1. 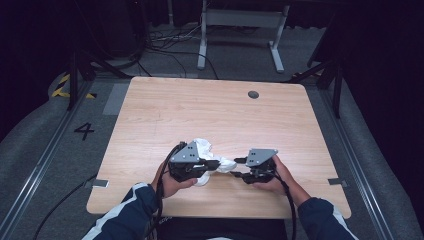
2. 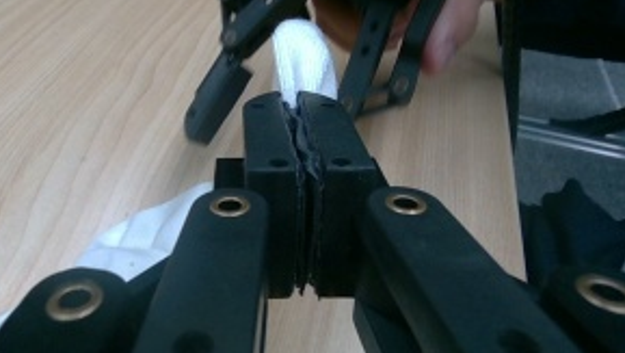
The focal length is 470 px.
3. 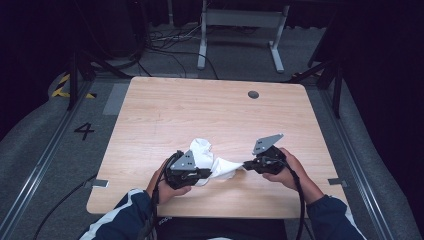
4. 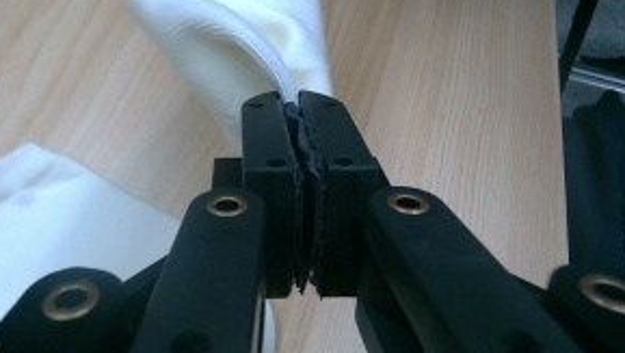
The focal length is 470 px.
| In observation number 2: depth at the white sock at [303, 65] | 11.6 cm |
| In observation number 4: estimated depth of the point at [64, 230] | 15.9 cm |
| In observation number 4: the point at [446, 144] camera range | 20.8 cm |
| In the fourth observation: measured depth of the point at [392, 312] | 7.7 cm |
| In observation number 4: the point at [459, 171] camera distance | 20.0 cm |
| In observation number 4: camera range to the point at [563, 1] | 139.8 cm |
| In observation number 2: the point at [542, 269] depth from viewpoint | 34.4 cm |
